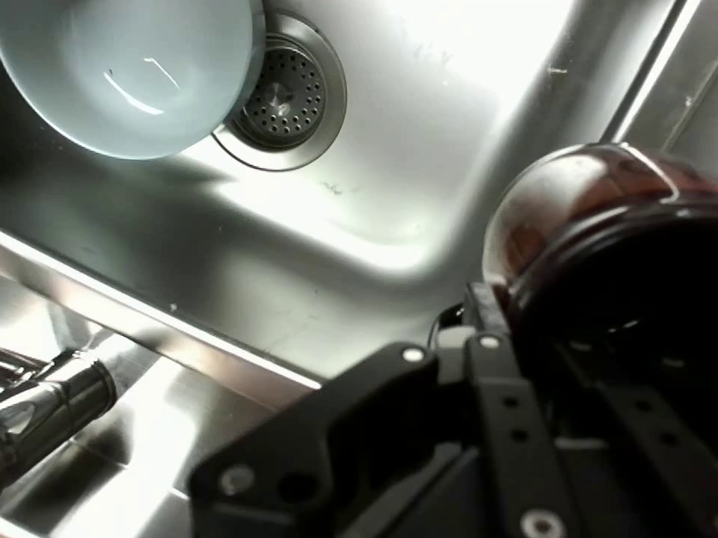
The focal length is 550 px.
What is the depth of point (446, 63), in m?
0.395
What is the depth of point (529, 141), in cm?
39.3
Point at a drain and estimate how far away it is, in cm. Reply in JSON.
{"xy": [284, 98], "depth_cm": 42.2}
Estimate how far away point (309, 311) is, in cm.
38.8
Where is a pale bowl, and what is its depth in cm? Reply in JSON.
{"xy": [127, 81], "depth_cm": 42.9}
